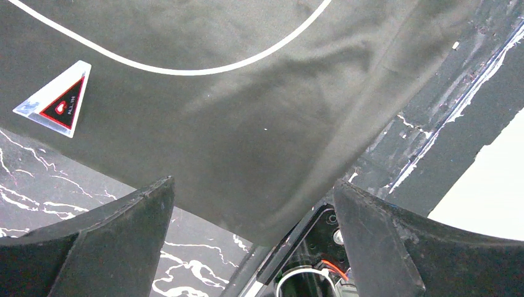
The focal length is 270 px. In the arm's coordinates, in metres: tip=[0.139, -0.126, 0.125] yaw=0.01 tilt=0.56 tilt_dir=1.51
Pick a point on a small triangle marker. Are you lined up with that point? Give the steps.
Small triangle marker: at (51, 107)
Spot straight below the gripper: (249, 133)
Error right in the image ≈ -0.152 m
Error up in the image ≈ 0.033 m
Image right, in the arm's axes = (cos(yaw), sin(yaw)) = (cos(0.01), sin(0.01)) = (1.000, 0.010)
Image up, in the arm's axes = (-sin(yaw), cos(yaw)) = (-0.010, 1.000)
Move = error right × image right + error up × image up = -0.152 × (1.000, 0.010) + 0.033 × (-0.010, 1.000) = (-0.152, 0.031) m
Target = tip + move = (0.139, -0.126) + (-0.152, 0.031) = (-0.013, -0.095) m
Length of the move = √((-0.152)² + 0.031²) = 0.155 m
Lined up (within 0.02 m)? 0.155 ≥ 0.02, so no
